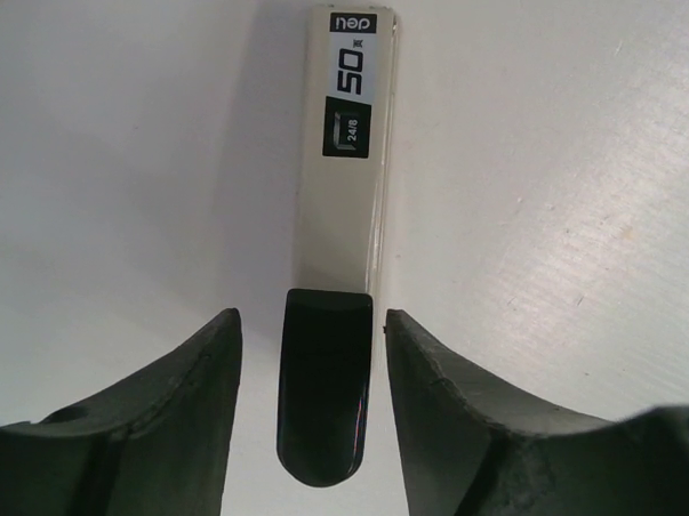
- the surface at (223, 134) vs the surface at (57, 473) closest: the surface at (57, 473)
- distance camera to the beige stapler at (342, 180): 0.141 meters
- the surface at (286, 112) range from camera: 0.179 meters
